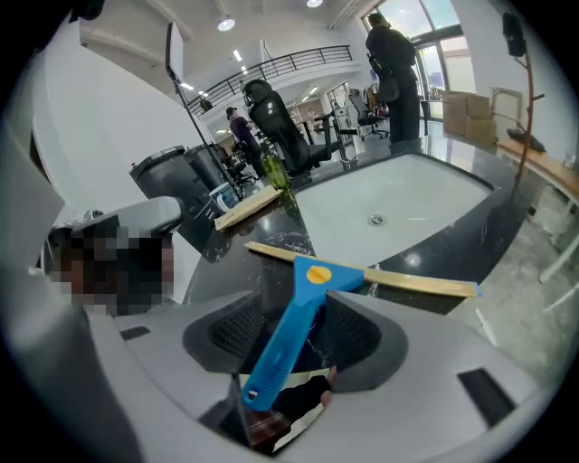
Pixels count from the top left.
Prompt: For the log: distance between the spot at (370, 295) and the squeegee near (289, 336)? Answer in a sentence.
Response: In the real scene, the spot at (370, 295) and the squeegee near (289, 336) are separated by 3.7 in, point to point.

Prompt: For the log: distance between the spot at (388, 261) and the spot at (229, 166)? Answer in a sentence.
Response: In the real scene, the spot at (388, 261) and the spot at (229, 166) are separated by 128.3 in, point to point.

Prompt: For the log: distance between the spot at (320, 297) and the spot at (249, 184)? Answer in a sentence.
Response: In the real scene, the spot at (320, 297) and the spot at (249, 184) are separated by 126.6 in, point to point.

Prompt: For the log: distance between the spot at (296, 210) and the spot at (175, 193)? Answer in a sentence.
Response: In the real scene, the spot at (296, 210) and the spot at (175, 193) are separated by 39.0 in, point to point.

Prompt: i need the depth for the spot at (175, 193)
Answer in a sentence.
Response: Along the camera's viewing axis, the spot at (175, 193) is 31.0 in out.

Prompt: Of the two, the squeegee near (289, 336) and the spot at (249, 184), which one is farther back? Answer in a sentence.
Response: Seen from the camera, of the squeegee near (289, 336) and the spot at (249, 184) the further one is the spot at (249, 184).

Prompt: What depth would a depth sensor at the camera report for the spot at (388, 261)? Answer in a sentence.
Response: The spot at (388, 261) sits 5.8 in from the camera.

